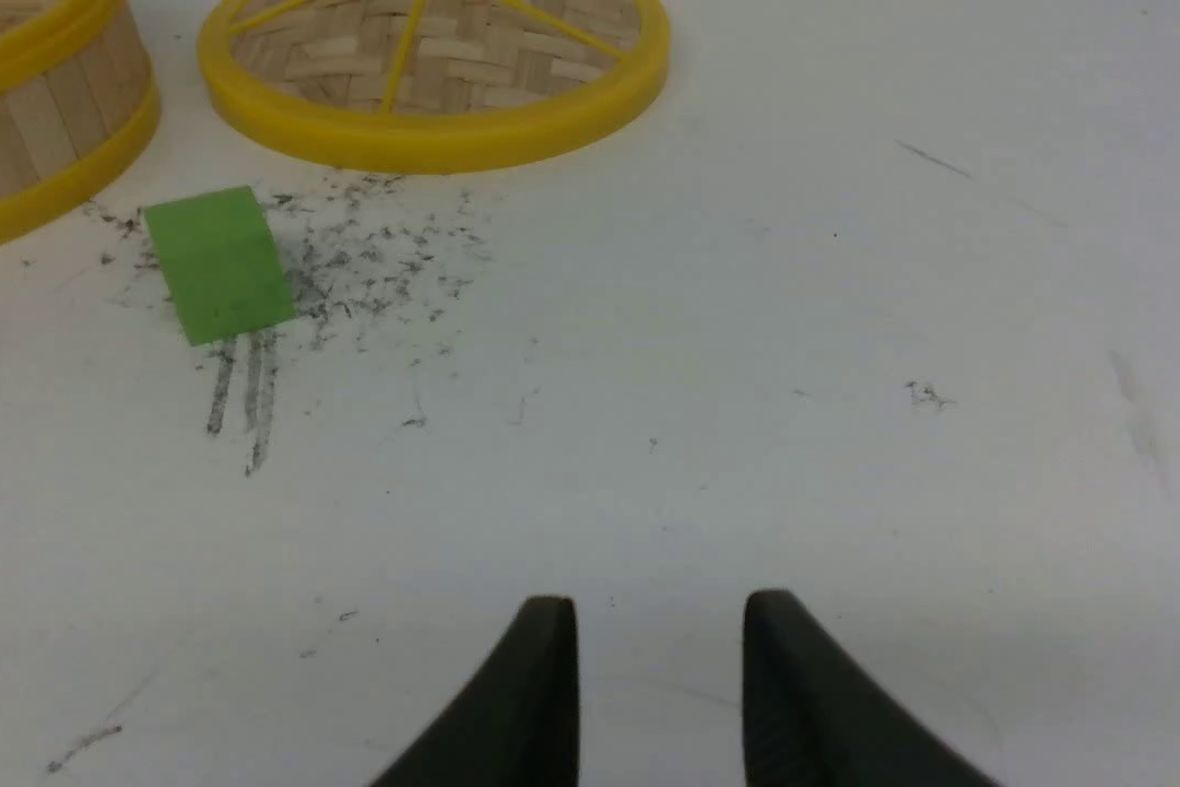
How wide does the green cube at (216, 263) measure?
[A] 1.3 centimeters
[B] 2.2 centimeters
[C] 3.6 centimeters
[C] 3.6 centimeters
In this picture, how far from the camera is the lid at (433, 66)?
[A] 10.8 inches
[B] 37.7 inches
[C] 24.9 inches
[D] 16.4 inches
[D] 16.4 inches
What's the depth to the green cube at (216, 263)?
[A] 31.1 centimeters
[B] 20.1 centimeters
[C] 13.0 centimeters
[A] 31.1 centimeters
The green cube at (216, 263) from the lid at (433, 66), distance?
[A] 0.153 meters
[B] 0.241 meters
[A] 0.153 meters
